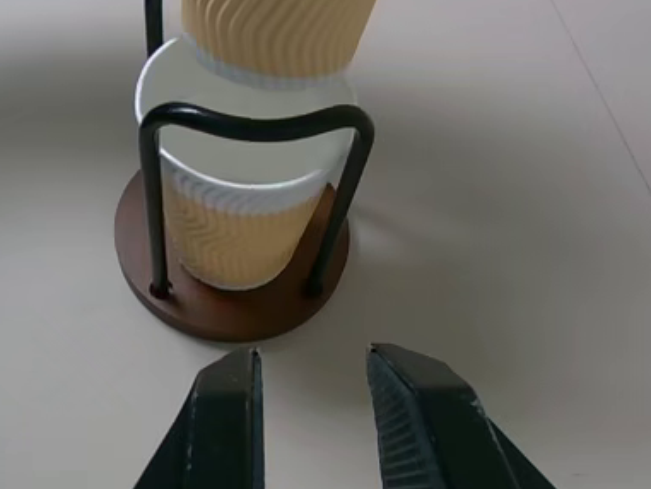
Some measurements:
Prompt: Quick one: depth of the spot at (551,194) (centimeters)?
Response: The spot at (551,194) sits about 35.7 centimeters away.

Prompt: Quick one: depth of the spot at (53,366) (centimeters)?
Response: The spot at (53,366) sits about 25.9 centimeters away.

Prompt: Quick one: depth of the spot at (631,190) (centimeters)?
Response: The spot at (631,190) sits about 37.0 centimeters away.

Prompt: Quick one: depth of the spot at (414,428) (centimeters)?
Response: The spot at (414,428) sits about 7.7 centimeters away.

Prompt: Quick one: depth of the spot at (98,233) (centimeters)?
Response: The spot at (98,233) sits about 29.1 centimeters away.

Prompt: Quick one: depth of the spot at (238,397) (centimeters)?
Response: The spot at (238,397) sits about 7.8 centimeters away.

